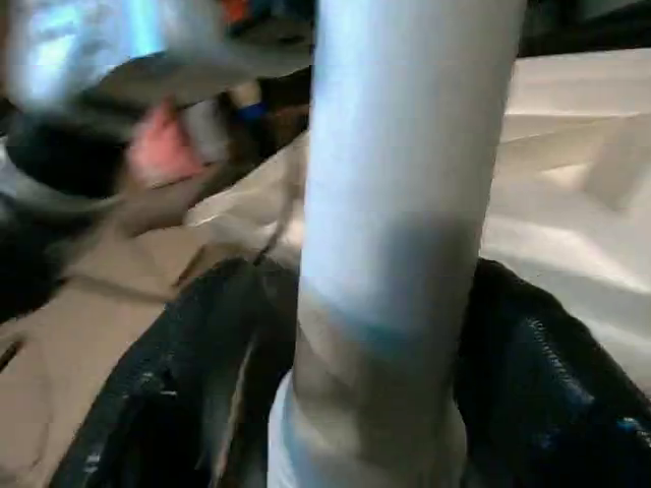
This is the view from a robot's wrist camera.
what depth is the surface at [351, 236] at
approximately 6.6 cm
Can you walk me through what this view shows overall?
A pale cylindrical object stands upright in the middle, very close to the camera, with shiny black shapes on either side of its lower part. Behind it are a tan surface on the left and crumpled whitish material on the right. The upper left is a dark, blurry jumble with a reddish-pink patch in it.
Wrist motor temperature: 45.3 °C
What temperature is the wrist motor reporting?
The wrist motor is reporting 45.3 °C.
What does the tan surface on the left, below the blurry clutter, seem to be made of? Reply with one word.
Cardboard
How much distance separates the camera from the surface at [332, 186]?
approximately 6.6 cm
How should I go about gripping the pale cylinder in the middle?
Close on it gently and evenly from both sides so that it isn't crushed and doesn't slip.
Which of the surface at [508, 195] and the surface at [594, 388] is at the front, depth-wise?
the surface at [594, 388]
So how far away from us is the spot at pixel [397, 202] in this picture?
approximately 6.2 cm
